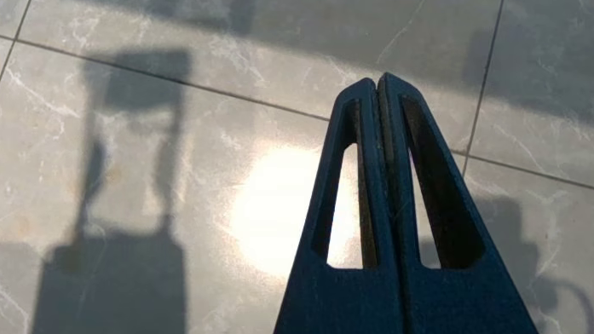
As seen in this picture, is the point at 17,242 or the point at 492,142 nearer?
the point at 492,142

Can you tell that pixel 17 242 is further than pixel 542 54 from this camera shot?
Yes

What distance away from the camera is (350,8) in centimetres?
67.6

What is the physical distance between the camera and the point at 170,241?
2.217 ft

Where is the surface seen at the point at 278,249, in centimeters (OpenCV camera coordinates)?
(-2.0, 9.7, 65.8)

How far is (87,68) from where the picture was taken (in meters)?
0.709

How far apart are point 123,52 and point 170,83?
7.7 centimetres

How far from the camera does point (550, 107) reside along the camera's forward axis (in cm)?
62.9

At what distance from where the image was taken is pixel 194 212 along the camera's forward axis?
0.676 metres

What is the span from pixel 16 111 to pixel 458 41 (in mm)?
565

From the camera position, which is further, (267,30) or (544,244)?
(267,30)

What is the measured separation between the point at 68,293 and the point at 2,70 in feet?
0.980

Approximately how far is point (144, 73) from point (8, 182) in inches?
8.49

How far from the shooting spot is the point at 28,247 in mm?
696

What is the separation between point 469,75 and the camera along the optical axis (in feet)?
2.123

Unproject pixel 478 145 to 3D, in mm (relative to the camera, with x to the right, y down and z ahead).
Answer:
(217, -25, 637)

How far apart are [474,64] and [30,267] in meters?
0.594

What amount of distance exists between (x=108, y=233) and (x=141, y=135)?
0.407 feet

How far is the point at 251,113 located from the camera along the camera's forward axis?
67.8 centimetres

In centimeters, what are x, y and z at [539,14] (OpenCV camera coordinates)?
(30.2, -18.7, 64.2)

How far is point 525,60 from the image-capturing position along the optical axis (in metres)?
0.639
